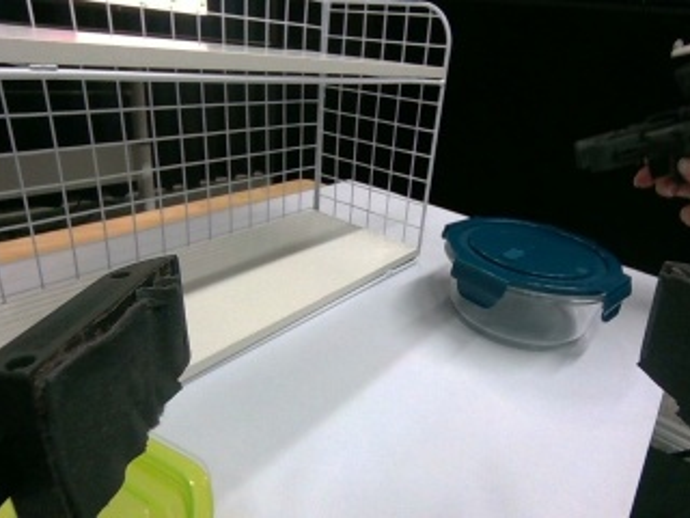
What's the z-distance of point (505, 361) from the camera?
approx. 35.8 cm
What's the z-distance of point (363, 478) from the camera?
approx. 25.3 cm
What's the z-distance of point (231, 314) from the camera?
approx. 36.4 cm
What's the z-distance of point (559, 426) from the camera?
approx. 29.7 cm
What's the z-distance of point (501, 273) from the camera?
approx. 34.5 cm
